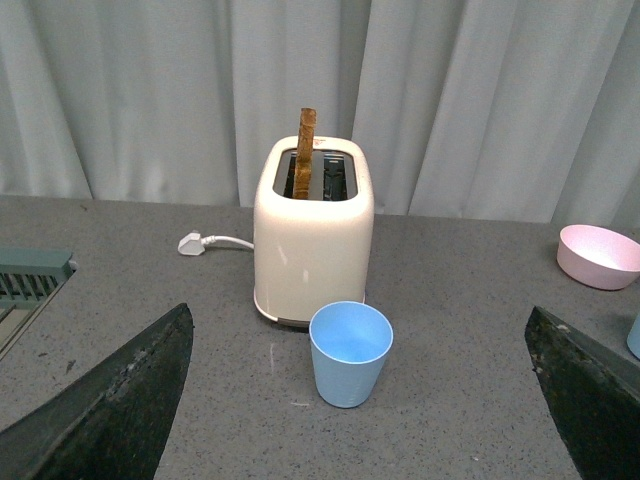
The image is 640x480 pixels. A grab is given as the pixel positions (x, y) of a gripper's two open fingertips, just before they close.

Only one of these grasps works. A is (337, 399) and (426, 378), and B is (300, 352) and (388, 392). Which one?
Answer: B

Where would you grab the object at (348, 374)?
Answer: [[301, 361], [388, 387]]

